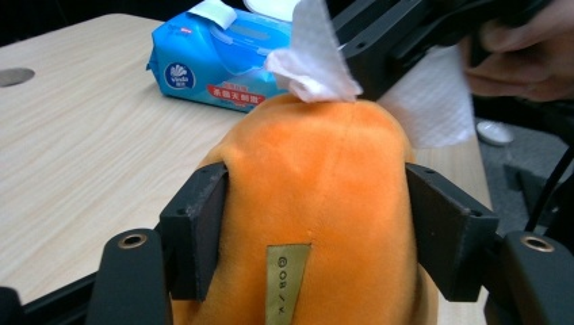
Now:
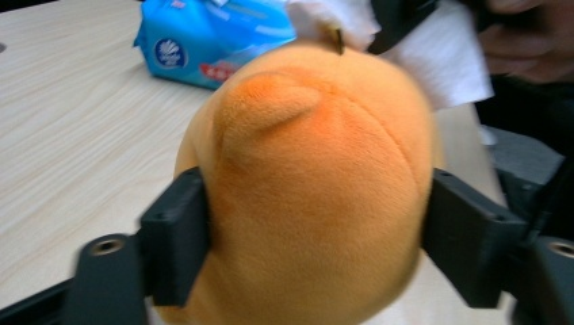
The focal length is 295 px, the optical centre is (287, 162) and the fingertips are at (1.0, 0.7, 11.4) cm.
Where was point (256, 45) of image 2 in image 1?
[258, 66]
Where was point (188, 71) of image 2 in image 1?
[197, 91]
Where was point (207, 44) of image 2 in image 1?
[213, 67]
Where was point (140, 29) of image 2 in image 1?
[152, 53]
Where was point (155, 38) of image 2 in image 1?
[165, 62]
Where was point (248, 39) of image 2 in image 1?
[250, 62]
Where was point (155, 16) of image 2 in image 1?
[164, 43]
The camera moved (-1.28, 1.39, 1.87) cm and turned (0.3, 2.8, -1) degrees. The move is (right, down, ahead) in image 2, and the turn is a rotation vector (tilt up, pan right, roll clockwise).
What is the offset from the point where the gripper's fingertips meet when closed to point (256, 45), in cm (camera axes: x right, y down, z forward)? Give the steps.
In image 1: (258, 66)
Lens distortion: small
With the camera's turn undone = (258, 66) rotated by (-0.3, -2.8, 1) degrees = (245, 67)
Shift in y = 67 - 45 = 22 px
Pixels from centre = 67 - 162 = -95 px
Depth = (focal length · move down - pixels from centre · move ahead) / shift = (295 · 1.39 - (-95) · 1.87) / 22 = (410.05 - (-177.65)) / 22 = 587.7 / 22 = 26.7 cm
Right of the camera = (x - centre x) · depth / focal length = (256 - 287) · 26.7 / 295 = -2.8 cm
Down from the camera = (y - centre y) · depth / focal length = (45 - 162) · 26.7 / 295 = -10.6 cm
Offset = (right, down, depth) - fingertips = (-2.8, -10.6, 26.7) - (1.0, 0.7, 11.4) = (-3.8, -11.3, 15.3) cm
Is that point where the fingertips would close? no
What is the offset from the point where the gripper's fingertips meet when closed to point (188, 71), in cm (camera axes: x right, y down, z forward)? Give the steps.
In image 1: (197, 91)
Lens distortion: small
With the camera's turn undone = (197, 91) rotated by (-0.3, -2.8, 1) degrees = (182, 90)
Shift in y = 90 - 71 = 19 px
Pixels from centre = 90 - 162 = -72 px
Depth = (focal length · move down - pixels from centre · move ahead) / shift = (295 · 1.39 - (-72) · 1.87) / 19 = (410.05 - (-134.64)) / 19 = 544.69 / 19 = 28.7 cm
Right of the camera ≈ -9.6 cm
Down from the camera ≈ -9.0 cm
Offset = (right, down, depth) - fingertips = (-9.6, -9.0, 28.7) - (1.0, 0.7, 11.4) = (-10.6, -9.7, 17.3) cm
Is that point where the fingertips would close? no
